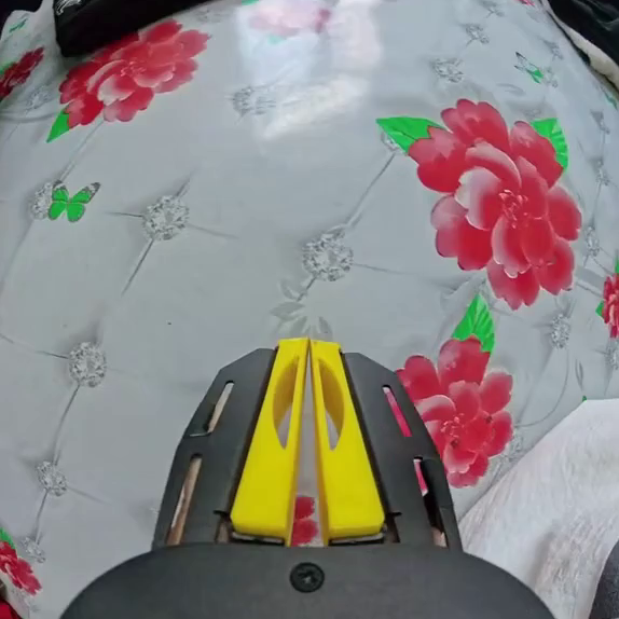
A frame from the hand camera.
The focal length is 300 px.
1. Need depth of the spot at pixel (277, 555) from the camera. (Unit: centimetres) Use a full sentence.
Seen from the camera, the spot at pixel (277, 555) lies at a depth of 4 cm.
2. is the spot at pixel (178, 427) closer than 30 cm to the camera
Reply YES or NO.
YES
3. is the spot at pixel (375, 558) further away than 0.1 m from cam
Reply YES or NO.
NO
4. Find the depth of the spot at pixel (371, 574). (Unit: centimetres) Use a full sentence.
The camera sees the spot at pixel (371, 574) at a depth of 4 cm.
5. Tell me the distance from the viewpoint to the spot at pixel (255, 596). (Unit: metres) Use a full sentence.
The range from the camera to the spot at pixel (255, 596) is 0.04 m.
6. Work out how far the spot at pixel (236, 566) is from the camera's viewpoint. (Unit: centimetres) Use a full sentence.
The camera sees the spot at pixel (236, 566) at a depth of 4 cm.
